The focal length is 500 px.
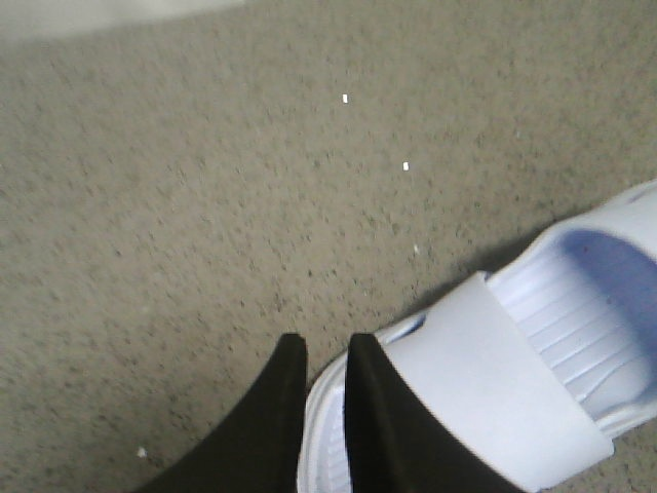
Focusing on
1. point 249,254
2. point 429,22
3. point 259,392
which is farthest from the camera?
point 429,22

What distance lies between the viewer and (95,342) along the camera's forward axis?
25.4 centimetres

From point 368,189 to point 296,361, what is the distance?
24.2 cm

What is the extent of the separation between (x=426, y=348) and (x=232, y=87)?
23.0cm

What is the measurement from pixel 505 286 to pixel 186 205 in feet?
0.606

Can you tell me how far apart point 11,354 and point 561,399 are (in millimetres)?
250

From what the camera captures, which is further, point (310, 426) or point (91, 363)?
point (91, 363)

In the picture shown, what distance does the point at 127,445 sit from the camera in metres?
0.234

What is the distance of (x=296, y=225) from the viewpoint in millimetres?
308

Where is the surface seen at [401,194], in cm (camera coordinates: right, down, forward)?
(4.8, -2.1, 33.3)

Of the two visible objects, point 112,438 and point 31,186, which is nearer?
point 112,438

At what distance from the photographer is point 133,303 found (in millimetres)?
267

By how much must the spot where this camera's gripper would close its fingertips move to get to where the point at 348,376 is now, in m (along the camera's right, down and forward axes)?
(0.004, -0.002, -0.012)

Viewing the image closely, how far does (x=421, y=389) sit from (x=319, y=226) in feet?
0.411

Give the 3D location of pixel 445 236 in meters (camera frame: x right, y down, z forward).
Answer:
(0.074, 0.007, 0.321)

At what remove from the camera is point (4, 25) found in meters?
0.333

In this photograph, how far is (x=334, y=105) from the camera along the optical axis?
0.364 m

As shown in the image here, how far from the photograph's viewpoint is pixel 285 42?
1.276ft

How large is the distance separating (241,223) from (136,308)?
0.248ft

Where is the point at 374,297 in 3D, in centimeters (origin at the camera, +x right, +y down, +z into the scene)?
(2.6, 4.1, 29.2)

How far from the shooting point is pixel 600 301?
0.817 ft

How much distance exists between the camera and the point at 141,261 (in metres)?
0.280

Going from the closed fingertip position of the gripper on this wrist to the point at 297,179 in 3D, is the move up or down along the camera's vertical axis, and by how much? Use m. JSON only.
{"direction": "up", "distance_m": 0.063}

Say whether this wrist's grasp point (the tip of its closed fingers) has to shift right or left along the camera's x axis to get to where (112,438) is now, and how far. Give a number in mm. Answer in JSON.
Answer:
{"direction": "left", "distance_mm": 99}

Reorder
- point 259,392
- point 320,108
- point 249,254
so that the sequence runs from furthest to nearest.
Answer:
point 320,108
point 249,254
point 259,392

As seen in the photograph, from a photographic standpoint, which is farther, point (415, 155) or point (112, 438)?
point (415, 155)

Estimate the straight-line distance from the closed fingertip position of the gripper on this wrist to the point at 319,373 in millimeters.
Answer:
154
